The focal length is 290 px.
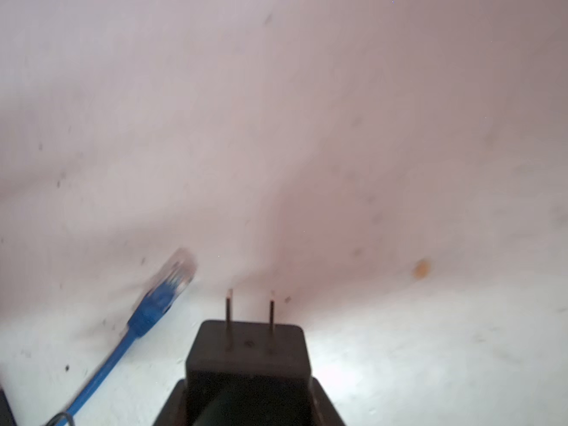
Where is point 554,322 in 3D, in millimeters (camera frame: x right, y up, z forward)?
(105, -41, 129)

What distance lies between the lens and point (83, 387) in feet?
0.492

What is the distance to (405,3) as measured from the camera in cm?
12.6

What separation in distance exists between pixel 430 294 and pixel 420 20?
103mm

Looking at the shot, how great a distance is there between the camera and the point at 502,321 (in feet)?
0.427

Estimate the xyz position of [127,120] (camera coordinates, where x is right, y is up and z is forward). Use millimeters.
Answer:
(-79, 43, 137)

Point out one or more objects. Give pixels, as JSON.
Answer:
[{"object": "black two-pronged power plug", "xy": [246, 352]}]

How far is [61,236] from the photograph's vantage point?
0.474ft

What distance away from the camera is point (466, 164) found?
12.7 cm

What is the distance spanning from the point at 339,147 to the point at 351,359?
90mm

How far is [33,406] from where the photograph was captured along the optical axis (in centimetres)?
15.4

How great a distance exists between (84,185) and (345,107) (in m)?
0.134

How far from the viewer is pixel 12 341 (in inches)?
5.99

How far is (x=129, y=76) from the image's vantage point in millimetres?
136

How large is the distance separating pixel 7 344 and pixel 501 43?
28.6cm
